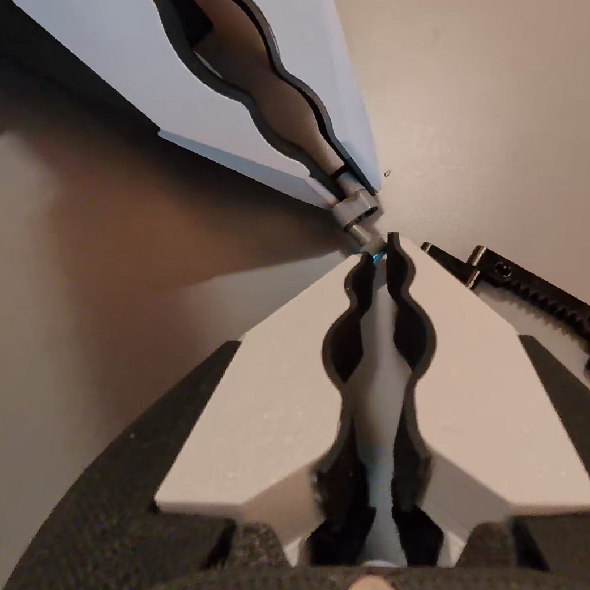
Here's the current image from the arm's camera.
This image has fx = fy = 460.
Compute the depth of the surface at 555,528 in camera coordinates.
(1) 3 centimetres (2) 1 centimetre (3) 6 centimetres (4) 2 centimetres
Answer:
3
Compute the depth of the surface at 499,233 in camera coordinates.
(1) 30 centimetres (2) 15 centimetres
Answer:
2
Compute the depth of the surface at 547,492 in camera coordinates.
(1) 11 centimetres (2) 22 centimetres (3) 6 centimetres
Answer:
3
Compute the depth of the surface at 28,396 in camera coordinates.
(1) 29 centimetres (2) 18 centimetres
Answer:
2
